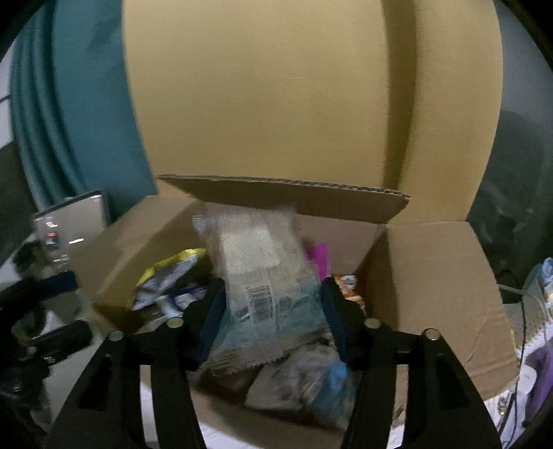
Who's closer to the camera, the box seen at (442, 283) or the barcode seen at (261, 303)?

The barcode.

i need the depth for the point at (390, 69)

15.3 cm.

Q: distance between the point at (403, 131) and the barcode seen at (261, 303)?

20.4 cm.

Does the camera see the point at (187, 301) from a shorter distance than the point at (431, 296)? True or false?

False.

Estimate the camera's range to the point at (403, 131).

17.0 cm.

How far is the point at (252, 136) from where the picture was taken?

23.1 cm.

